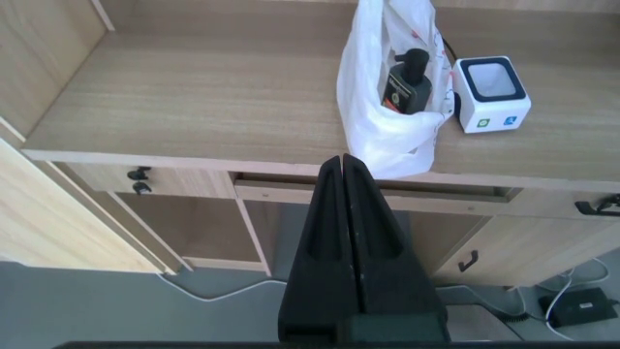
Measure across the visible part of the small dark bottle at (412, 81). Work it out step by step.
Actual size ~ 6.4 cm
Opposite edges: (388, 75), (431, 86)
Size in the image = sqrt((431 - 388)**2 + (86 - 75)**2) = 44 px
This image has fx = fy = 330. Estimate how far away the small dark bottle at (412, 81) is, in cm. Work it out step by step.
Distance = focal length * actual size / size in the image = 330 * 6.4 / 44 = 48.0 cm
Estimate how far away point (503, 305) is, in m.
1.061
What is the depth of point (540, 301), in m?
1.073
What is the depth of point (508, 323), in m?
1.034
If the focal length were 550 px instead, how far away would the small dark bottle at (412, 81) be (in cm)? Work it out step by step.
Distance = focal length * actual size / size in the image = 550 * 6.4 / 44 = 80.0 cm
